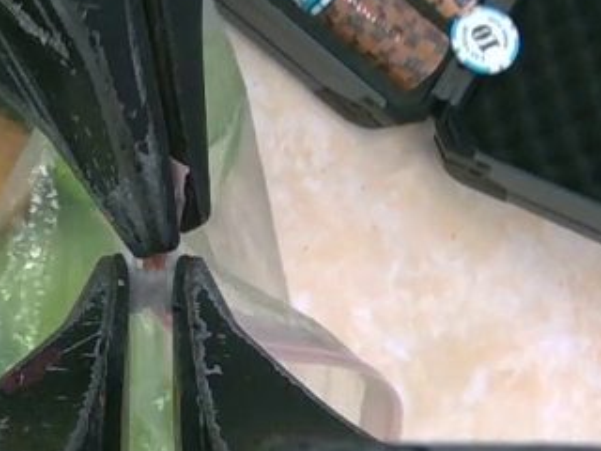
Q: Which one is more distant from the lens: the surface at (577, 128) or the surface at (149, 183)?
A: the surface at (577, 128)
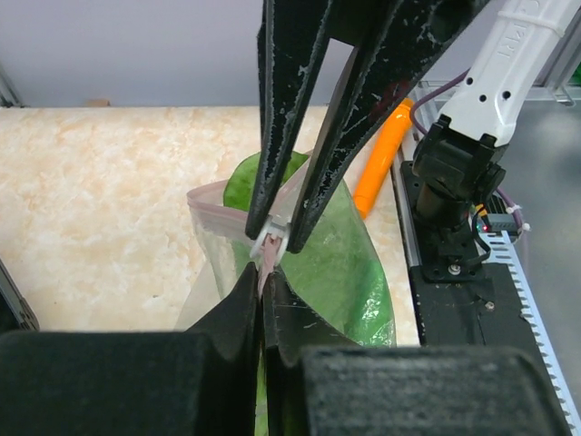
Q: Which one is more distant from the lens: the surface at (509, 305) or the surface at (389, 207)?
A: the surface at (389, 207)
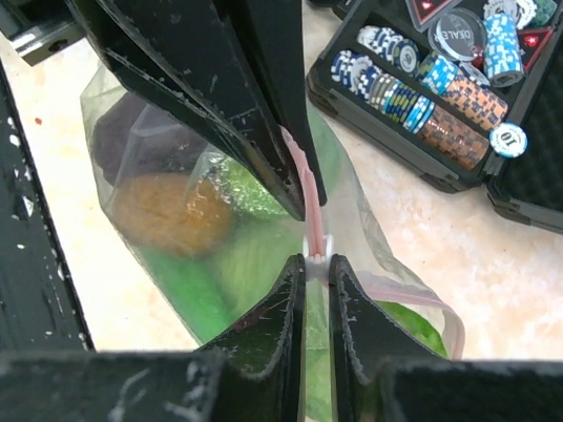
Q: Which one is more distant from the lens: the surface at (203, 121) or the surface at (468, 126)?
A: the surface at (468, 126)
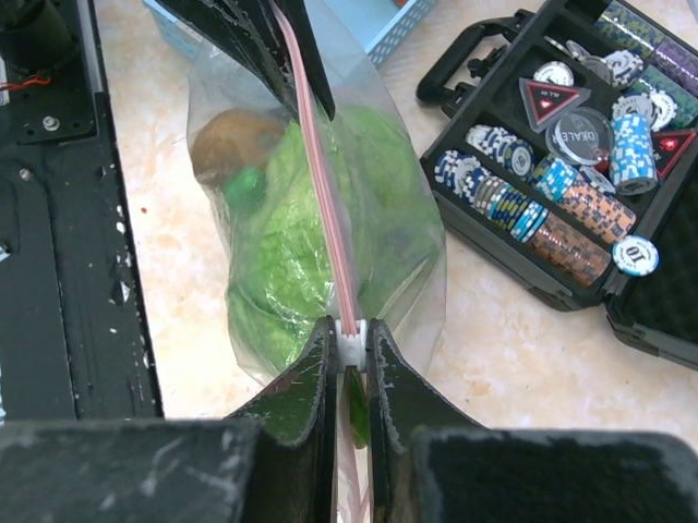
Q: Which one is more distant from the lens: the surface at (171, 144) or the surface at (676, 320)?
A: the surface at (171, 144)
